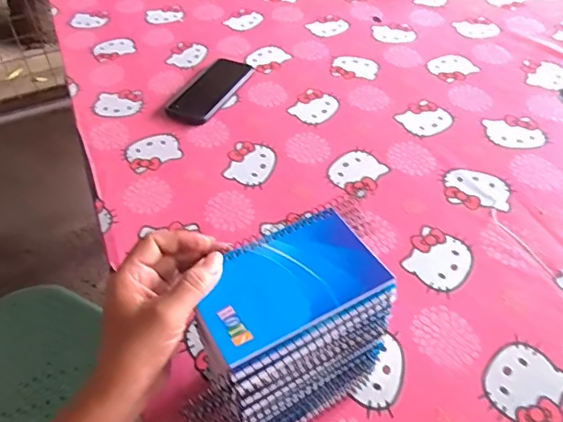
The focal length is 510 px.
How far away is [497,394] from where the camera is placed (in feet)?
1.618

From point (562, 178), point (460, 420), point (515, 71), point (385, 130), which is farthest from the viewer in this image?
point (515, 71)

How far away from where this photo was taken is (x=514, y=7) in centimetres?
99.4

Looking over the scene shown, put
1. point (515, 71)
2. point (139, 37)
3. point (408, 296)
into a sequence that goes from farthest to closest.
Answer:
point (139, 37), point (515, 71), point (408, 296)

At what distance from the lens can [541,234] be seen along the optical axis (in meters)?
0.618

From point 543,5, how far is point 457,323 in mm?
755

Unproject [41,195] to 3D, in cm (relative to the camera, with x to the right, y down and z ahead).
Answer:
(-80.3, -5.4, 166.8)

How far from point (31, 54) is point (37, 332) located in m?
0.871

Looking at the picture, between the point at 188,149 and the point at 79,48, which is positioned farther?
the point at 79,48

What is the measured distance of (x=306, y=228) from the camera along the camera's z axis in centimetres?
40.0

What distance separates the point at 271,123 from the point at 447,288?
0.352 m

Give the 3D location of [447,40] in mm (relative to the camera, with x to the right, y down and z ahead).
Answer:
(300, -310, 919)

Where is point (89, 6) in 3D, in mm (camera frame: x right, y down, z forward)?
(-406, -435, 1040)

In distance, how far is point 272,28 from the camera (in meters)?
0.974

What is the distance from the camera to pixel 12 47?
1330 millimetres

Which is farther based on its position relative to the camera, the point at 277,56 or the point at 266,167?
the point at 277,56

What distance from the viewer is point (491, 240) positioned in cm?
61.5

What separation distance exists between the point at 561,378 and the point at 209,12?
864 millimetres

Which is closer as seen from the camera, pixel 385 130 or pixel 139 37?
pixel 385 130

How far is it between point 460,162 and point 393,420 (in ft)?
1.223

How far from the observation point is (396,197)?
0.662m

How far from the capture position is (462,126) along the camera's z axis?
75.9 cm

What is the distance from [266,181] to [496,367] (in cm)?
34.6
